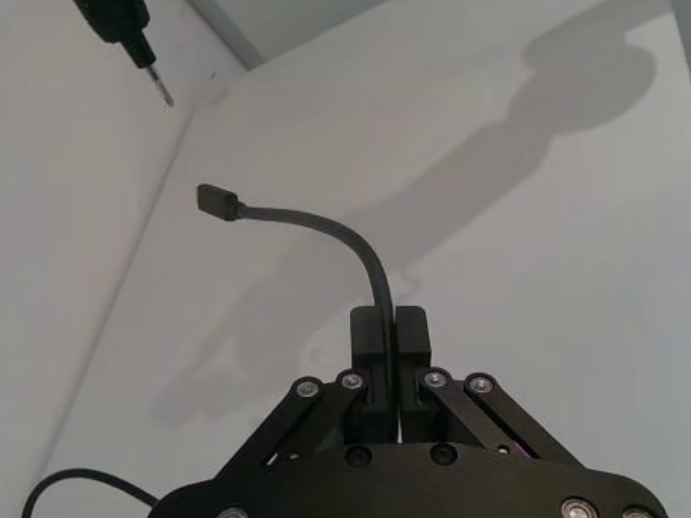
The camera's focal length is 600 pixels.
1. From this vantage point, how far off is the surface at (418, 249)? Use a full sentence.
The camera's distance to the surface at (418, 249) comes out to 0.403m.
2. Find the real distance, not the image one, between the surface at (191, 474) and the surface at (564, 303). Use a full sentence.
A string stretched from the surface at (191, 474) to the surface at (564, 303) would measure 0.253m.
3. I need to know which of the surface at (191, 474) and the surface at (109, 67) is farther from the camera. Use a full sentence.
As for the surface at (191, 474) and the surface at (109, 67), the farther away is the surface at (109, 67).
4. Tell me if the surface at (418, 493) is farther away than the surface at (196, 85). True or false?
false
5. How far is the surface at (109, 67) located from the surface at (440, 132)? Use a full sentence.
Between the surface at (109, 67) and the surface at (440, 132), the distance is 0.456m.
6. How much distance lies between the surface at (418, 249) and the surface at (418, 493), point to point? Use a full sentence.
From the surface at (418, 249) to the surface at (418, 493) it is 0.296m.
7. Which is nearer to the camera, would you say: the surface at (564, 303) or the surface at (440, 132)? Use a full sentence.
For the surface at (564, 303) versus the surface at (440, 132), closer to the camera is the surface at (564, 303).
